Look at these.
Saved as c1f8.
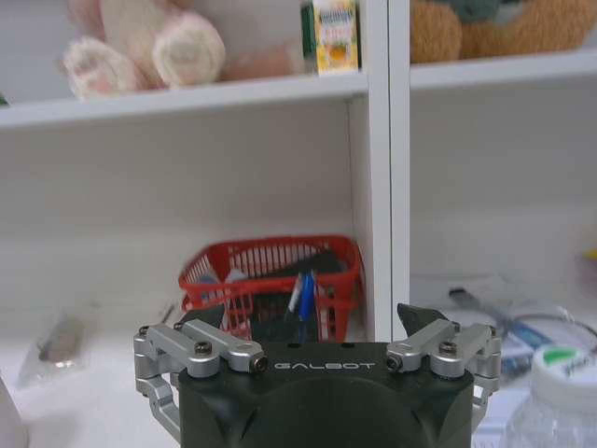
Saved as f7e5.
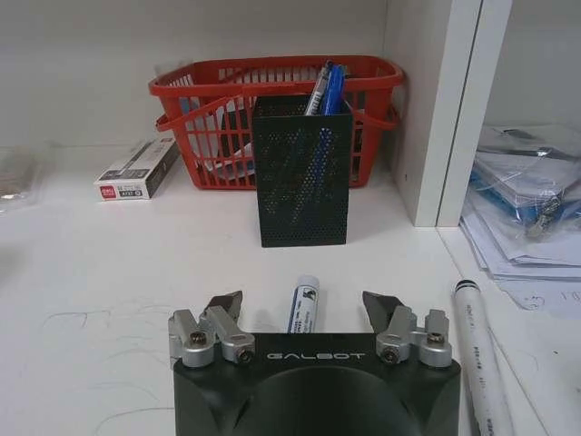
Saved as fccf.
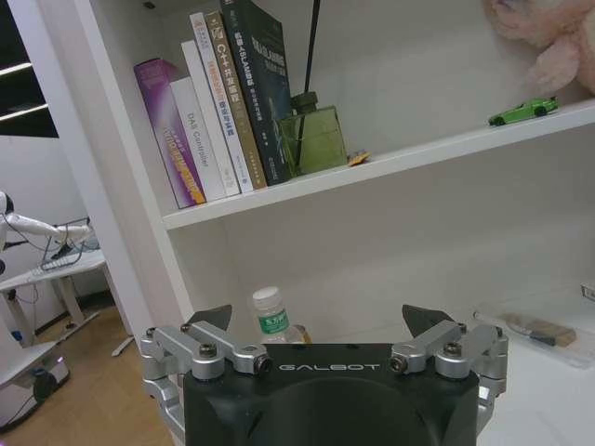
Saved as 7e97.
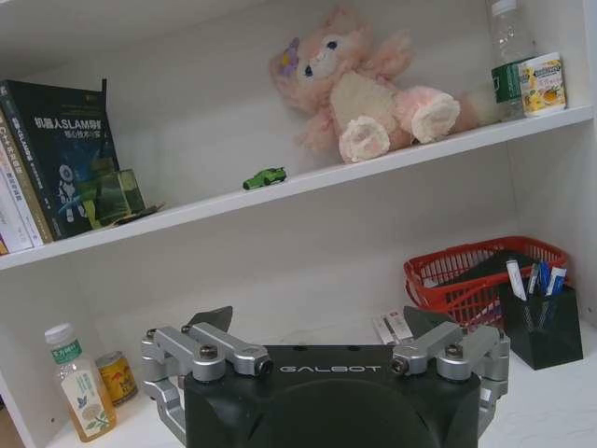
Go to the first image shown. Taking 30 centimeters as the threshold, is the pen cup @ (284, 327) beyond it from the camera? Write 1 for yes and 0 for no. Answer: 1
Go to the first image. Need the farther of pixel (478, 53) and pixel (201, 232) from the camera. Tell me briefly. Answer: Pixel (201, 232), it's more distant.
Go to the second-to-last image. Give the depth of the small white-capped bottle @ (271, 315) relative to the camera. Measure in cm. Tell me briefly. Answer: It's 51.1 centimeters away.
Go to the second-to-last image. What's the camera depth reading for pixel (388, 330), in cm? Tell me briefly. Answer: That's 72.6 centimeters.
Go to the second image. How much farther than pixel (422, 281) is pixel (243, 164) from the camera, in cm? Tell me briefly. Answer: Looks like 11.0 centimeters.
